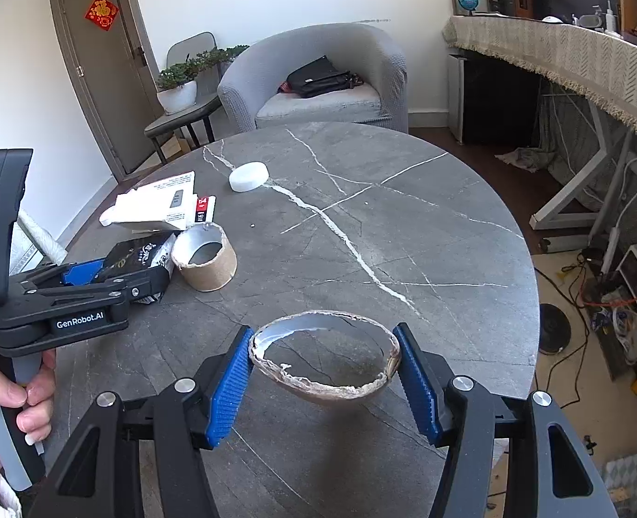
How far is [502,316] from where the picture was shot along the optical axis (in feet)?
0.413

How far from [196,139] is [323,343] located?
1.839m

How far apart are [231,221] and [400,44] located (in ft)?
5.033

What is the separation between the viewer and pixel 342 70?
1089mm

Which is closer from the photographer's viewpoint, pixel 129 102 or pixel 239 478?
pixel 239 478

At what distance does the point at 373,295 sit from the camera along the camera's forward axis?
155 mm

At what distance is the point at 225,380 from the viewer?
81mm

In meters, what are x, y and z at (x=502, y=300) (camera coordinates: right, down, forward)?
(0.100, 0.023, 0.132)

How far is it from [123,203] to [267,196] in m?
0.128

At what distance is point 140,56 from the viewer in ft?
5.940

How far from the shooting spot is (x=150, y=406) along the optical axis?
69 millimetres

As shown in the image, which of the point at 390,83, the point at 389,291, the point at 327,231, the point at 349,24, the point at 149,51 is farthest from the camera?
the point at 149,51

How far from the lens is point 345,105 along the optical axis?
0.918 meters

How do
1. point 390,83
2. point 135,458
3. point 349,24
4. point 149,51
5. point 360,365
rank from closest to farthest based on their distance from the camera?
point 135,458
point 360,365
point 390,83
point 349,24
point 149,51

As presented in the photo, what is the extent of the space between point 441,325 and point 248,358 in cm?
9.3

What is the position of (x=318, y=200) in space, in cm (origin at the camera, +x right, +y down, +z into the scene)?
(0.0, -4.7, 22.7)

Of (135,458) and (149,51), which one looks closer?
(135,458)

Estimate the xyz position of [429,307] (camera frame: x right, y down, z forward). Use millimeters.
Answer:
(59, 26, 141)

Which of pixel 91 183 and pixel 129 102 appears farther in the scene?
pixel 129 102

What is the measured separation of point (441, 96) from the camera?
1.338 metres

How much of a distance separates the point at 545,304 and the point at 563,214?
0.392 metres

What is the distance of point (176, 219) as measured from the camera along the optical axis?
187mm

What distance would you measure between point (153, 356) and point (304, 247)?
0.407 feet
